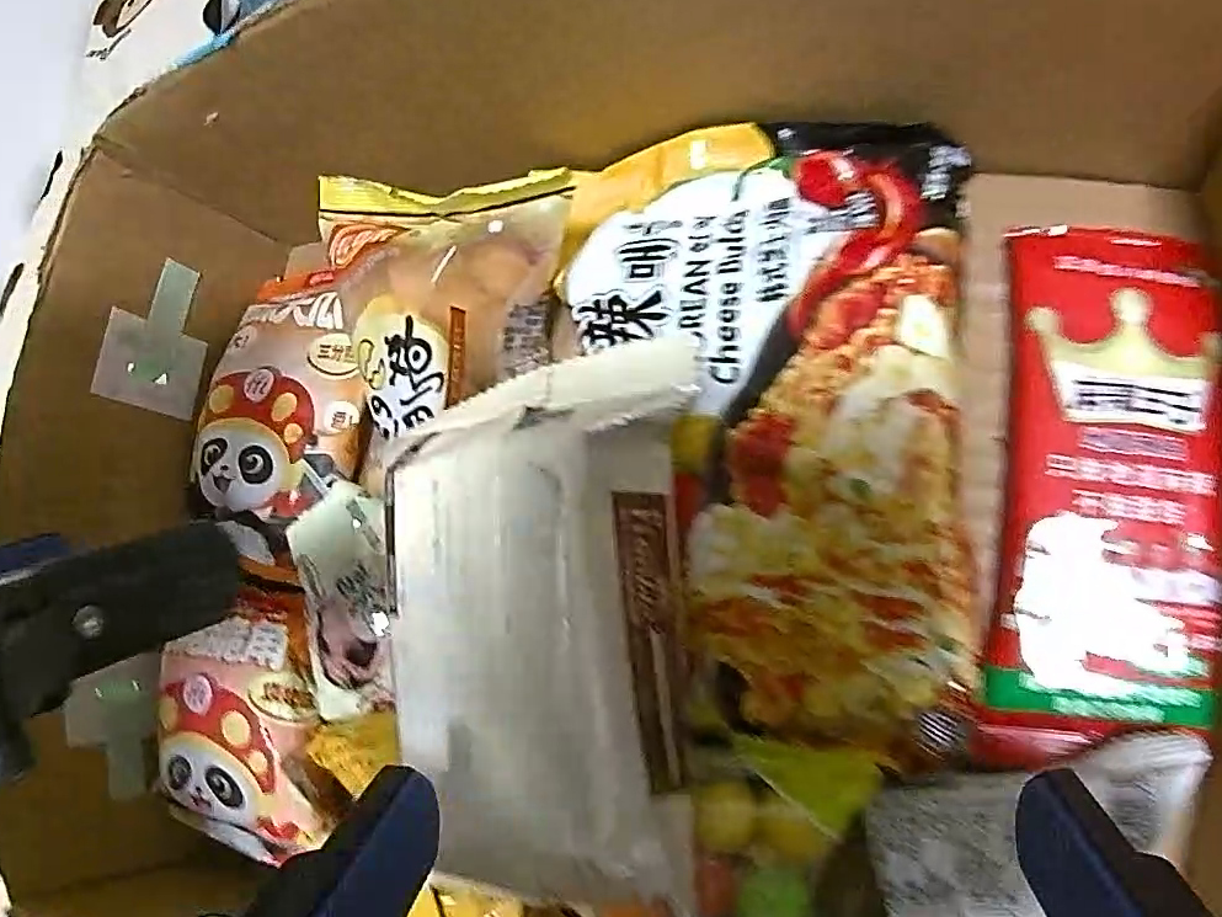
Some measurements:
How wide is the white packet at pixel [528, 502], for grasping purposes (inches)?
2.4 in

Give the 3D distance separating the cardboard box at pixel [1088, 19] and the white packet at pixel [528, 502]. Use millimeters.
167 mm

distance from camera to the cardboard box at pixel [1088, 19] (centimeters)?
12.8 cm

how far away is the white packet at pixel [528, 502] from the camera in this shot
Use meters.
0.143 m

